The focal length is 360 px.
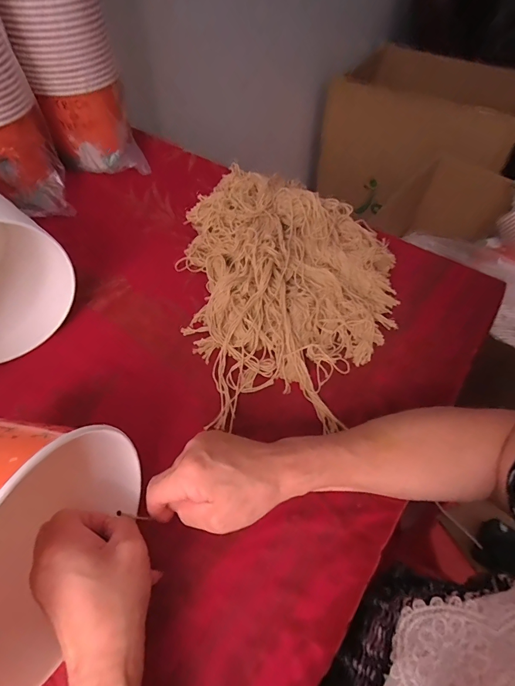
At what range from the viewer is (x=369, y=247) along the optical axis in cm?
49.8

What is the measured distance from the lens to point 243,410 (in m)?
0.388

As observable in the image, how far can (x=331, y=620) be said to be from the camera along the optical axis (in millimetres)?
288

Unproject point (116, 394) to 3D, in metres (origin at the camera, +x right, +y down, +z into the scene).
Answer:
(-0.154, 0.057, 0.397)

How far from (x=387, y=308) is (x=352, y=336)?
7.0 centimetres

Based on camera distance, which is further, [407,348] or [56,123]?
[56,123]

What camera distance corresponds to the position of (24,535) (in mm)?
287

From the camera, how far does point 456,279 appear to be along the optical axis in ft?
1.640

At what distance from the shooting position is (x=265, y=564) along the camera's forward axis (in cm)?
30.7

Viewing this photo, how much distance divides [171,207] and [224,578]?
52.4 cm

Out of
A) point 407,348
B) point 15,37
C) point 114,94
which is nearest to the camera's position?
point 407,348

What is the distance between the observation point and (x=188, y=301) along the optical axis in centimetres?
48.4

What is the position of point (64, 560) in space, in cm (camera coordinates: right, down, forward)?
(-12.6, 14.2, 23.8)

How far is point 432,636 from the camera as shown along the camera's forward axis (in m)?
0.225

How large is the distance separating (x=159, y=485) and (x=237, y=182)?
0.409 meters

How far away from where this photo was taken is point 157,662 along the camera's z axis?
0.263 metres

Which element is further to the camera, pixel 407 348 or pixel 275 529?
pixel 407 348

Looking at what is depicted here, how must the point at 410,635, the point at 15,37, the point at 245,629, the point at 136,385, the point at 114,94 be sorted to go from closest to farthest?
the point at 410,635, the point at 245,629, the point at 136,385, the point at 15,37, the point at 114,94

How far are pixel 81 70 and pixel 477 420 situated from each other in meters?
0.683

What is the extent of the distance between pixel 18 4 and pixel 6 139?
0.166m

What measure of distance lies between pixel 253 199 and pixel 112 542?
40.6 centimetres

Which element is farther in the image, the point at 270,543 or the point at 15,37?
the point at 15,37

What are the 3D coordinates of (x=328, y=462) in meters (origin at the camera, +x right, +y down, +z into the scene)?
(0.057, 0.096, 0.293)
